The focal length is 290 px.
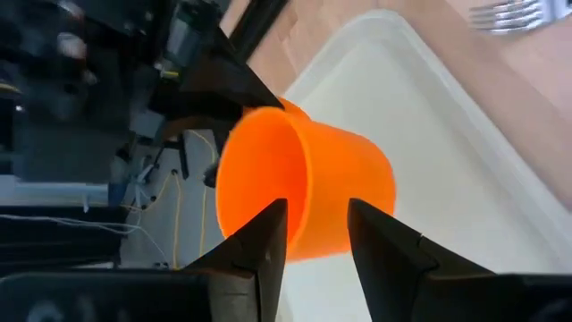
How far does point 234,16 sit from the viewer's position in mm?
528

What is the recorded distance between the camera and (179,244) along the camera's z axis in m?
2.45

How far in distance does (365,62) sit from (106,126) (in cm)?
27.4

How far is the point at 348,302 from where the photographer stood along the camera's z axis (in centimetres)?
31.8

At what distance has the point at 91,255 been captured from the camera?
342.4 centimetres

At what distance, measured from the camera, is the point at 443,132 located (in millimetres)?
253

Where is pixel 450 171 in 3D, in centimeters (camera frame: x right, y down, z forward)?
(13.8, 0.6, 24.7)

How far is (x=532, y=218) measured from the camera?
205 mm

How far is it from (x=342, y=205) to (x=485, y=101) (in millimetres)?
177

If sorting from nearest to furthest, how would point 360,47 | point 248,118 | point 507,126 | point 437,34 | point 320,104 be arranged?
1. point 248,118
2. point 507,126
3. point 437,34
4. point 360,47
5. point 320,104

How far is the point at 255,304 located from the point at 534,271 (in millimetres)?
233

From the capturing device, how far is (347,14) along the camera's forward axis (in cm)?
34.9

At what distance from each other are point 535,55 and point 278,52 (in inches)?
12.51

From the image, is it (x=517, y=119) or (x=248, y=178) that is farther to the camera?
(x=517, y=119)

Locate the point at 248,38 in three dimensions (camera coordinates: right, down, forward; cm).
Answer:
(-6.8, -21.0, 48.4)

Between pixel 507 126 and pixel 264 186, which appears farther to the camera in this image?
pixel 507 126

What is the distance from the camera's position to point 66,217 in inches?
124.99

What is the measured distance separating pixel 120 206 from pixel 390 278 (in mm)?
4013

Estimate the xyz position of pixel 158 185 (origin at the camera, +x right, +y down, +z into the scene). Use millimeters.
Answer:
(-1336, 219, 2963)

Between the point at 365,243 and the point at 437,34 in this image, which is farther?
the point at 437,34

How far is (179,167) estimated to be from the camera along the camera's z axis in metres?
2.60

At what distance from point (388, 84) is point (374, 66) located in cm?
2.9

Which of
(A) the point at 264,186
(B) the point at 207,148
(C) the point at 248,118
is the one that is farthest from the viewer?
(B) the point at 207,148
